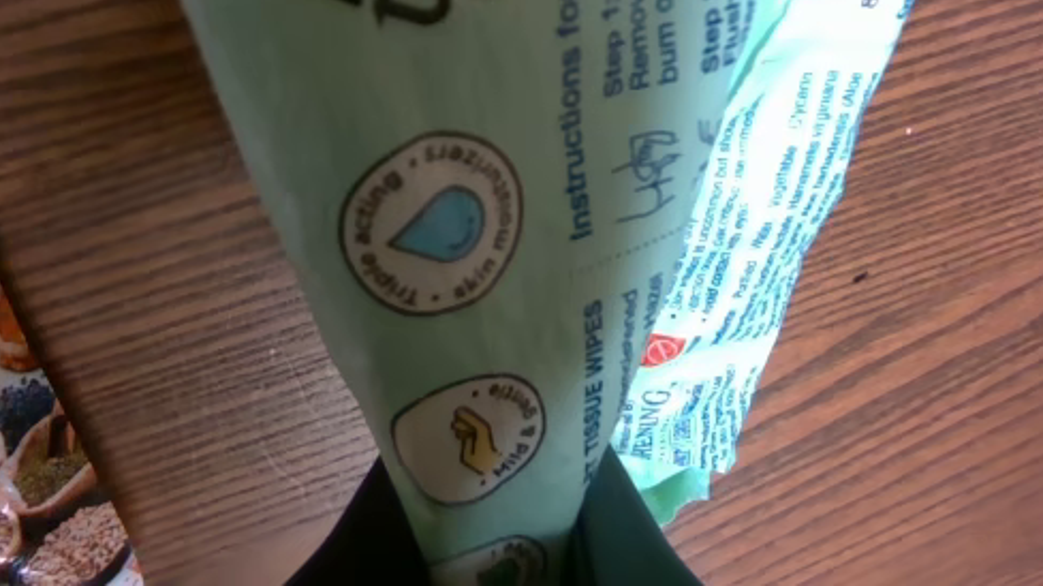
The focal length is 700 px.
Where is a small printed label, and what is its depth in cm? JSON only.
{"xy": [471, 433], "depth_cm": 6.4}
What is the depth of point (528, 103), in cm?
6.0
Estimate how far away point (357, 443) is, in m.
0.152
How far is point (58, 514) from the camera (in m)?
0.124
